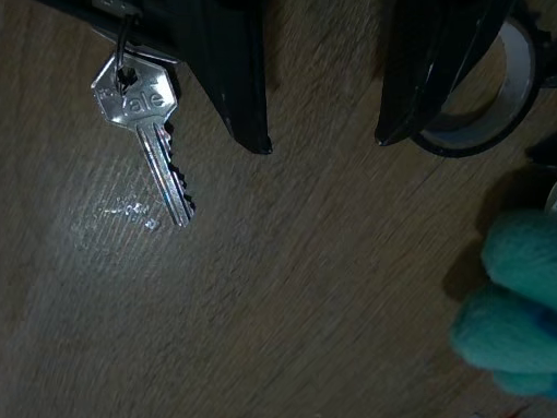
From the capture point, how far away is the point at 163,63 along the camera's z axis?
128mm

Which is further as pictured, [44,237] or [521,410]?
[521,410]

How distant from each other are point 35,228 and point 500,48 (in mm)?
168

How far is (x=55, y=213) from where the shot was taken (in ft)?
0.487

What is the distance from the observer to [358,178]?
6.25 inches

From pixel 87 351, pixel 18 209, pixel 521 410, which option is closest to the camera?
pixel 18 209

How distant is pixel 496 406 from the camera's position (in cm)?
23.8

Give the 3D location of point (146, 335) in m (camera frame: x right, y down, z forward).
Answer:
(-0.055, 0.053, 0.182)

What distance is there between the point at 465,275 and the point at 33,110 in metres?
0.175

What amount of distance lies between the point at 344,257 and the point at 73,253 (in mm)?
102

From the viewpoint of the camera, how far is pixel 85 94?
0.130 m

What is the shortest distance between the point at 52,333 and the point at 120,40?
0.120 meters

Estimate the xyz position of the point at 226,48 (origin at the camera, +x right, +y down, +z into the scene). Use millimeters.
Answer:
(-9, -27, 73)

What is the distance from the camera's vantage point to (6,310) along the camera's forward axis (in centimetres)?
16.5

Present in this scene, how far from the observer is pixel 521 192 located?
0.170 meters

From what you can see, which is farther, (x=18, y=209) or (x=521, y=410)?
(x=521, y=410)

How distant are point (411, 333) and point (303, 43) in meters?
0.140

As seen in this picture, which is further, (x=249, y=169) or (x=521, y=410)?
(x=521, y=410)

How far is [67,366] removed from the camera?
184mm

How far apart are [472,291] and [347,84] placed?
9.8 cm

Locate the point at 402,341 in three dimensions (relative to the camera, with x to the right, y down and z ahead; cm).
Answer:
(5.8, 6.2, 20.3)

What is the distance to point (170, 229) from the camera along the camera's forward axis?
0.158 meters

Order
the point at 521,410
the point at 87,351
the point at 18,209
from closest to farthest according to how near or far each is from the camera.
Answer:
the point at 18,209
the point at 87,351
the point at 521,410
